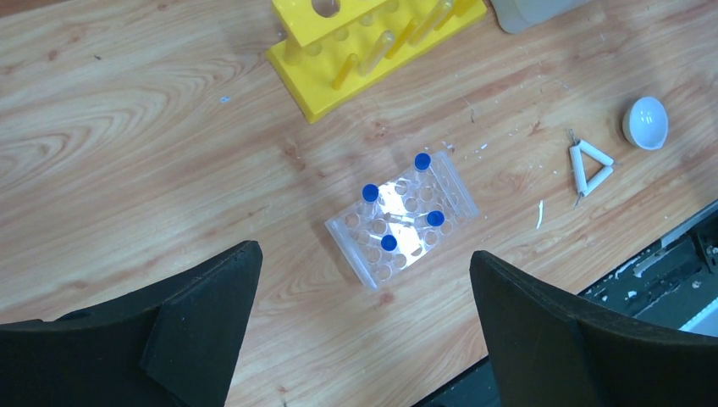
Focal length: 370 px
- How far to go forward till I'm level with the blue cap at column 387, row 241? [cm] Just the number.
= 8.6
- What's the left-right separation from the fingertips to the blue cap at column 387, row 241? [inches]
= 0.7 right
